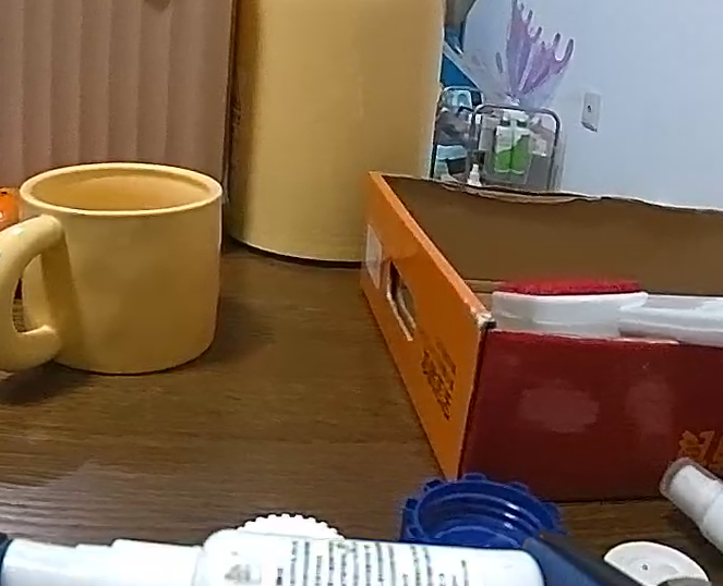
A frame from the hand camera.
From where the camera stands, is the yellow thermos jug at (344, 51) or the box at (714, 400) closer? the box
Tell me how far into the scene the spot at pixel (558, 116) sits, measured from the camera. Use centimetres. around 216.9 cm
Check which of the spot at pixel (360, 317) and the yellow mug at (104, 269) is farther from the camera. the spot at pixel (360, 317)
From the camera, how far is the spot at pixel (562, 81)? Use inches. around 84.7 in
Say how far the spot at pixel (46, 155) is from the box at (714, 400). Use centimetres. around 39.9 cm
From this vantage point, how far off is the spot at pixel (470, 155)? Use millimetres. around 2212 mm
